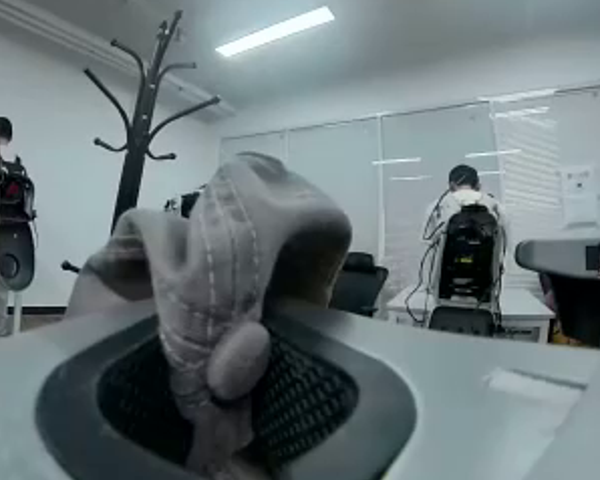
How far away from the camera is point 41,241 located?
2347 mm

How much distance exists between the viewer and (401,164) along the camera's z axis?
3.053 m

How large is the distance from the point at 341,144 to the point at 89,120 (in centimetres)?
286.0

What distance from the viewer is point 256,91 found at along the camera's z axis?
3902 mm

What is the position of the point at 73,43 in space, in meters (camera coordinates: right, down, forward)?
(-2.134, -1.801, 1.937)

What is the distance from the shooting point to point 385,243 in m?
3.122

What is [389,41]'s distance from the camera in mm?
3067

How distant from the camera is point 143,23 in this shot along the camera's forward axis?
8.523 ft

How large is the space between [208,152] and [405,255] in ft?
9.719

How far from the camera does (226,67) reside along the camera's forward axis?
152.28 inches

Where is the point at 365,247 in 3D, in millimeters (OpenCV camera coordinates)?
(655, 80, 3211)

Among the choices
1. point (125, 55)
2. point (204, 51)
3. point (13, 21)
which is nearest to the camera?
point (13, 21)

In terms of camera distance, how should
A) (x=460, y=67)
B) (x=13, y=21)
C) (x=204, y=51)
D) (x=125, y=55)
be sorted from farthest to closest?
(x=204, y=51) → (x=460, y=67) → (x=125, y=55) → (x=13, y=21)

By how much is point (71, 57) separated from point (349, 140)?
10.741 feet

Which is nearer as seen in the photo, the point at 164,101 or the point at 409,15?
the point at 409,15

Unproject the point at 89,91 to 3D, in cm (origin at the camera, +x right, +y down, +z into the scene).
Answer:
(-228.3, -153.8, 250.6)

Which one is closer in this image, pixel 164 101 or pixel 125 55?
pixel 125 55

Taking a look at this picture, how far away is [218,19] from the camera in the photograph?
308.0 cm

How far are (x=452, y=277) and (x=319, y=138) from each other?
2391 millimetres

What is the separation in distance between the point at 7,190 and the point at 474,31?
4.465 meters

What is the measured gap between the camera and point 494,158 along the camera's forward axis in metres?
2.676

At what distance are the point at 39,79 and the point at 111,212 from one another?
169.1cm

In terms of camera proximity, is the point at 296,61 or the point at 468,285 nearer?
the point at 468,285
